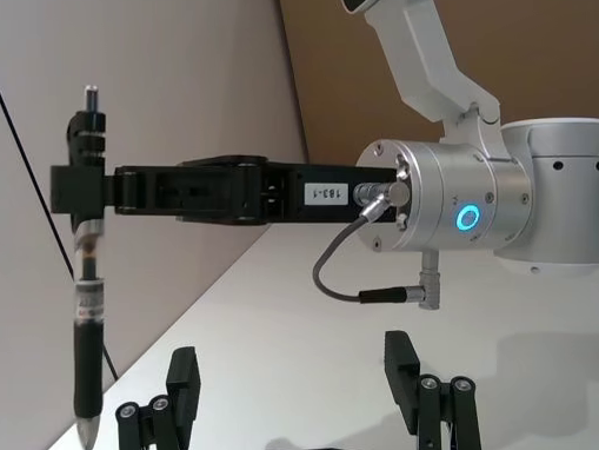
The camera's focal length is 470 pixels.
dist the pen at column 88, row 326 to the spot at column 206, row 203 (centimeters)? Return JSON.
Answer:
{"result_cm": 7.1}
The spot at column 232, row 38 or the pen at column 88, row 326: which one is farther away from the camera? Return JSON.
Answer:
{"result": "spot at column 232, row 38"}
How much farther from the camera is the spot at column 365, row 257 than the spot at column 271, row 321 (centimeters)? Return JSON.
Answer:
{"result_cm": 10.8}
Could you figure out which of the spot at column 18, row 144 and the spot at column 528, row 258 is farther away? Return JSON.
Answer:
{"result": "spot at column 18, row 144"}
The spot at column 206, row 203 or the spot at column 265, row 6, which one's closer? Return JSON.
Answer:
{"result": "spot at column 206, row 203"}
Calculate the distance from the spot at column 528, row 258 to the spot at column 232, row 38. Report lengths in centimeters. Return JSON.
Answer:
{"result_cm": 58.3}
Length of the straight line joining the spot at column 365, row 257 and the spot at column 18, row 144 (centimeters)? Return JSON.
Answer:
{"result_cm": 45.4}
